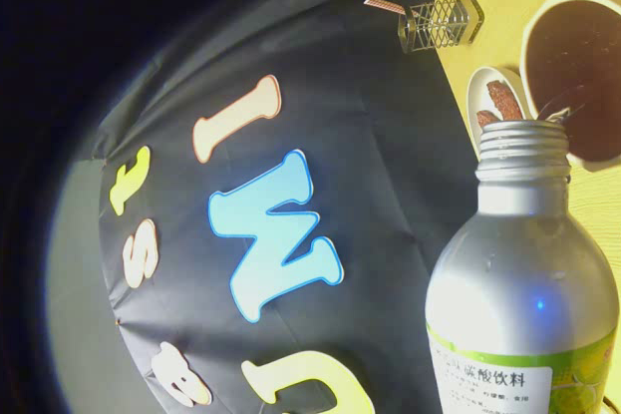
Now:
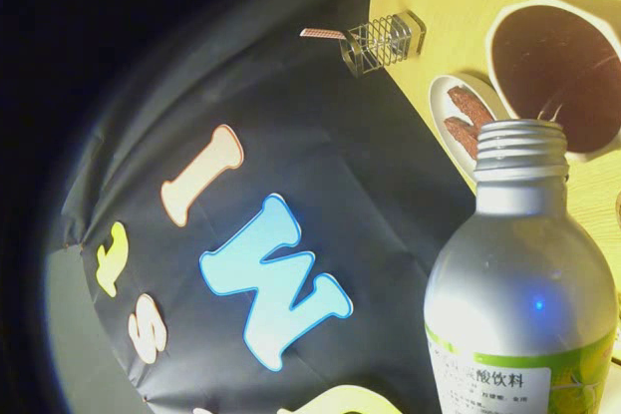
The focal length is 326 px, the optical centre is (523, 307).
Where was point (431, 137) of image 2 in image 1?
[462, 126]
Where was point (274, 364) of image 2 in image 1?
[252, 315]
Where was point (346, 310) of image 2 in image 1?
[336, 277]
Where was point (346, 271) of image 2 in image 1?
[345, 239]
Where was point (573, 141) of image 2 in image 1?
[579, 145]
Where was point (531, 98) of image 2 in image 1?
[556, 99]
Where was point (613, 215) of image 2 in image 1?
[618, 241]
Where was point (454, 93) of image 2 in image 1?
[492, 86]
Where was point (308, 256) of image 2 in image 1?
[313, 217]
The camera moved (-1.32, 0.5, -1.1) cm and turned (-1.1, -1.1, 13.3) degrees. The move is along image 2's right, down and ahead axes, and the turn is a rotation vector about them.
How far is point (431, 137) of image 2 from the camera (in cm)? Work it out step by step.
Same point in image 1: (462, 126)
Lens distortion: too large to triangulate
Depth by eye ~ 56.8 cm
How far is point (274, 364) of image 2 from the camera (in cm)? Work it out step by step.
Same point in image 1: (252, 315)
Lens distortion: too large to triangulate
Depth by eye ~ 56.5 cm
